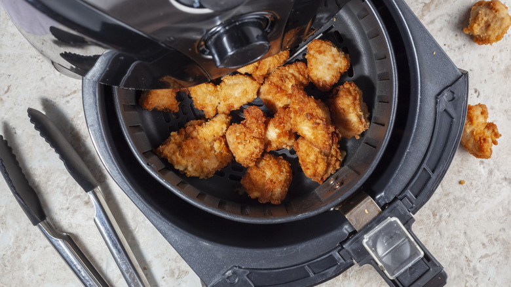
How wide does the basket release button measure? Round it. Tell me briefly. Approximately 3 cm.
Looking at the picture, what's the actual width of the fried chicken nugget located at column 198, row 147? Round it. Answer in a sentence. It's about 5 cm across.
From where this photo was taken, how far away is the basket release button? Round it. Tell me briefly. About 35 cm from the camera.
